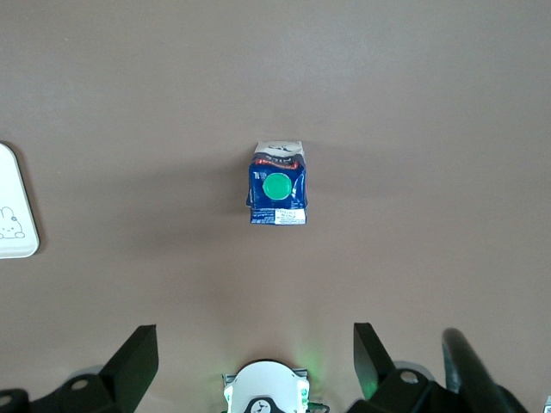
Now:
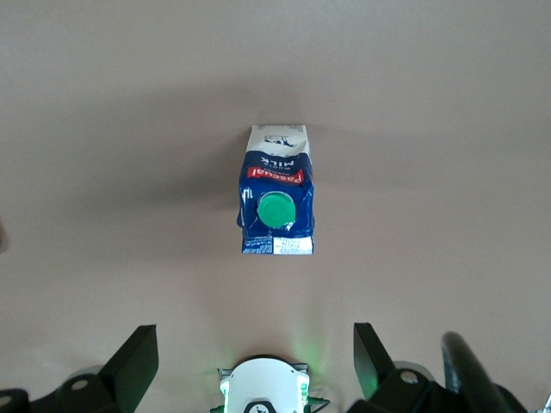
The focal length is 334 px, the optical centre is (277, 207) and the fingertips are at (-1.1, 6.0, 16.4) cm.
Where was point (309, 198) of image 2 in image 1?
[302, 178]
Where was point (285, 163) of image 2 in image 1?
[284, 160]
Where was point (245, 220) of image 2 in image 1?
[253, 197]
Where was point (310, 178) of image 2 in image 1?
[303, 166]
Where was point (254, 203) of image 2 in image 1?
[260, 182]
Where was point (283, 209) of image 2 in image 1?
[282, 184]
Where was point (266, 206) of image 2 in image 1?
[269, 182]
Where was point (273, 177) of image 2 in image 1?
[275, 165]
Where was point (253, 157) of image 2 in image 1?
[260, 156]
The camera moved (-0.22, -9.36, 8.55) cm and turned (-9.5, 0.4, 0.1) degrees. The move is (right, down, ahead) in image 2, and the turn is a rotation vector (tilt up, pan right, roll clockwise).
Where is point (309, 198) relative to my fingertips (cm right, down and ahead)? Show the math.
Match in image 1: (302, 178)
Lens distortion: small
Without the rotation = (302, 178) rotated by (9.5, -0.4, -0.1) degrees = (300, 121)
Parallax in y = 121 - 198 = -77 px
Pixels from centre = 121 - 207 = -86 px
Depth = (focal length * move down - pixels from centre * move ahead) / parallax = (334 * (-9.36) - (-86) * 8.55) / (-77) = (-3126.24 - (-735.3)) / (-77) = -2390.94 / (-77) = 31.1 cm
Right of the camera = (x - centre x) * depth / focal length = (309 - 277) * 31.1 / 334 = 3.0 cm
Down from the camera = (y - centre y) * depth / focal length = (198 - 207) * 31.1 / 334 = -0.8 cm
From the fingertips = (right, down, depth) - fingertips = (3.0, -0.8, 31.1) - (-1.1, 6.0, 16.4) = (4.1, -6.8, 14.7) cm
Between the fingers? no
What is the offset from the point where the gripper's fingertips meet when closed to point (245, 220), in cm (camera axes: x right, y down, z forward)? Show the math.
Match in image 1: (253, 197)
Lens distortion: small
Without the rotation = (253, 197) rotated by (9.5, -0.4, -0.1) degrees = (250, 141)
Parallax in y = 141 - 220 = -79 px
Pixels from centre = 141 - 207 = -66 px
Depth = (focal length * move down - pixels from centre * move ahead) / parallax = (334 * (-9.36) - (-66) * 8.55) / (-79) = (-3126.24 - (-564.3)) / (-79) = -2561.94 / (-79) = 32.4 cm
Right of the camera = (x - centre x) * depth / focal length = (245 - 277) * 32.4 / 334 = -3.1 cm
Down from the camera = (y - centre y) * depth / focal length = (220 - 207) * 32.4 / 334 = 1.3 cm
From the fingertips = (right, down, depth) - fingertips = (-3.1, 1.3, 32.4) - (-1.1, 6.0, 16.4) = (-2.0, -4.7, 16.0) cm
Between the fingers? no
